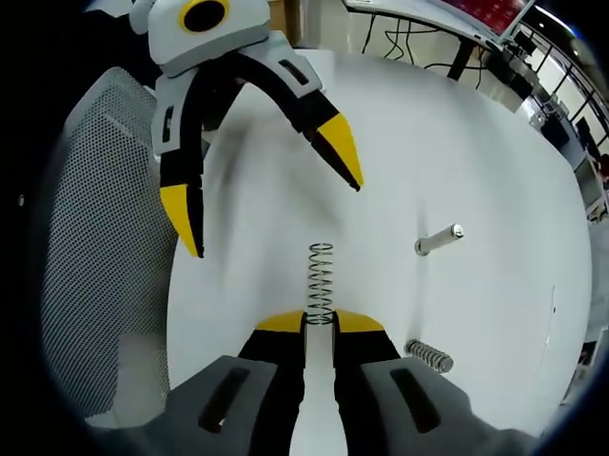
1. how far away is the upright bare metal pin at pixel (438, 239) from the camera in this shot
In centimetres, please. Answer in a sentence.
I'd say 13.4 cm.
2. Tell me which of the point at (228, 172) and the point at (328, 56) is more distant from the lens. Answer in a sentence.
The point at (328, 56) is further.
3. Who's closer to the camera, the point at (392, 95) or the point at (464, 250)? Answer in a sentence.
Pretty sure it's the point at (464, 250).
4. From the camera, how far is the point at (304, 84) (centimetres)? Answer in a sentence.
It's about 10.9 cm away.
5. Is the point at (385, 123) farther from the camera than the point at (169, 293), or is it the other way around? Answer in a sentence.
My answer is the point at (385, 123).
